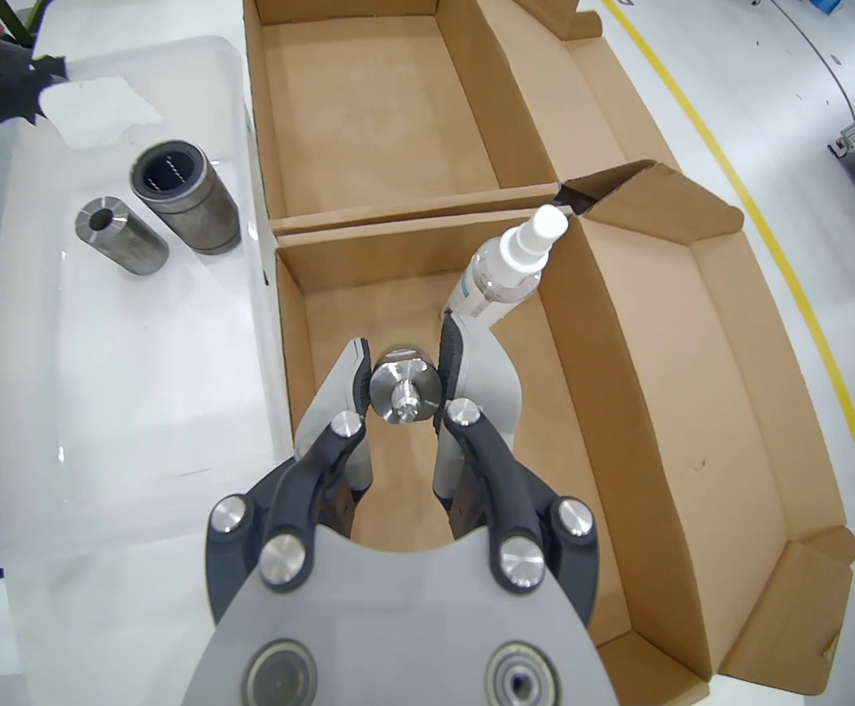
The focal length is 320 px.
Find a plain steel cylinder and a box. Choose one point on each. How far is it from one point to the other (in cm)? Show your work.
Plain steel cylinder: pixel (209, 212), depth: about 22.1 cm
Box: pixel (666, 403), depth: about 21.2 cm
Gap across the image: about 34.6 cm
Depth gap = 22.1 - 21.2 = 0.9 cm
Straight-line distance = sqrt(gap across the image^2 + depth gap^2) = sqrt(34.6^2 + 0.9^2) = 34.6 cm
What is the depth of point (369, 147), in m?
0.303
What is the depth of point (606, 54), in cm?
40.9
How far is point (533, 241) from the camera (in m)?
0.143
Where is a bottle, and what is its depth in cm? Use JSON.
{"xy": [503, 273], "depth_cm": 16.5}
